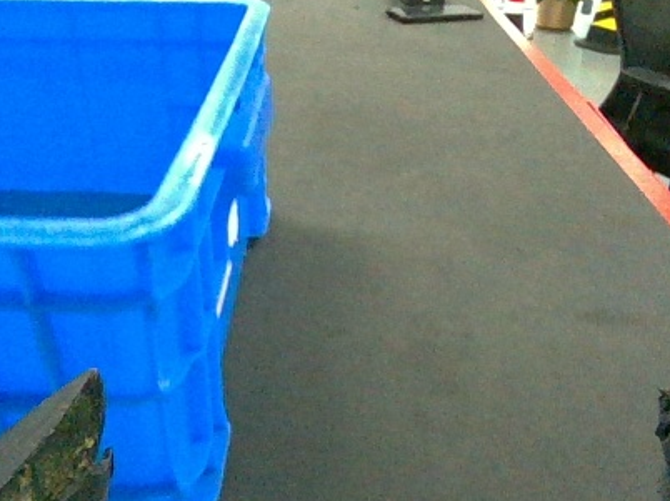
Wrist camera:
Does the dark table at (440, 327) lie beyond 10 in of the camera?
yes
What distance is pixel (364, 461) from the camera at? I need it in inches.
13.6 in
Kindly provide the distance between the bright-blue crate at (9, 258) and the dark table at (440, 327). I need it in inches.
11.4 in
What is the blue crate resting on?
Table
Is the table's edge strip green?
No, it's red.
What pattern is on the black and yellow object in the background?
It has black and yellow stripes.
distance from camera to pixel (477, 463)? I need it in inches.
13.6 in
